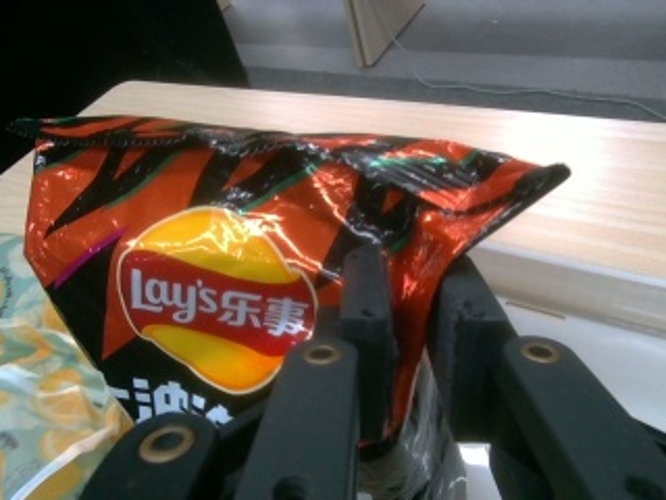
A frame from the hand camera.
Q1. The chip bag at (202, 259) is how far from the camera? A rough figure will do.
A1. 0.1m

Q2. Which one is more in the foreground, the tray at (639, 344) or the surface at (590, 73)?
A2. the tray at (639, 344)

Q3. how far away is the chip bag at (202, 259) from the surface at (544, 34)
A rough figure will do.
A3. 1.8m

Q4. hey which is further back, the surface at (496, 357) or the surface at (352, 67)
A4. the surface at (352, 67)

